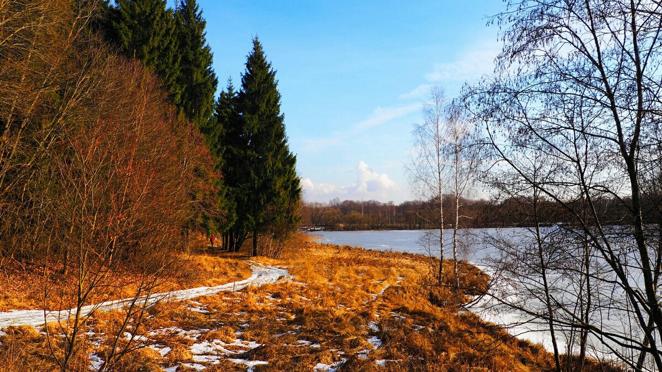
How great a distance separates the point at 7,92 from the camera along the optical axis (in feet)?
24.2

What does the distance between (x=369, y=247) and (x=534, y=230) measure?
83.6 ft

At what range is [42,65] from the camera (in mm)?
8570

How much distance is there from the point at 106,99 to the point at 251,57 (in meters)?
10.4

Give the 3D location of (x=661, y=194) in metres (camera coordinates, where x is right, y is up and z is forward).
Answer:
(2.70, -0.07, 2.64)

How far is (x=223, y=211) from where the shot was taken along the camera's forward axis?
636 inches

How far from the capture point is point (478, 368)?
560 centimetres

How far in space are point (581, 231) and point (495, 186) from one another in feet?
2.91

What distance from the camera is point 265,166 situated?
18453 millimetres

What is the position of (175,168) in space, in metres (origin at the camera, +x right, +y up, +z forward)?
(-5.48, 0.62, 11.42)

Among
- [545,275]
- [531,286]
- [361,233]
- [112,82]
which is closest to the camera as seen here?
[545,275]

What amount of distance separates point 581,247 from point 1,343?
24.0 feet

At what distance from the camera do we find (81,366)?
3627 mm

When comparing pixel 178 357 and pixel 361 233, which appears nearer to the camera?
pixel 178 357

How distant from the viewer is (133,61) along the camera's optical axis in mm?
13258

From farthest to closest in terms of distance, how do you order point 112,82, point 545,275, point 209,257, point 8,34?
point 209,257 → point 112,82 → point 8,34 → point 545,275

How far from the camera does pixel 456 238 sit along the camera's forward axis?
471 inches

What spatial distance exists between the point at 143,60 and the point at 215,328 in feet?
43.6

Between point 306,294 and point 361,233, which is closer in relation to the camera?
point 306,294

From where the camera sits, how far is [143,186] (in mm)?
3465

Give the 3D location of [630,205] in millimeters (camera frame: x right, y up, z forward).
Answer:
(2661, -171, 2873)

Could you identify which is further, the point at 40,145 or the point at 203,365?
the point at 40,145

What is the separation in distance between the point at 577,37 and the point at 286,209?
660 inches
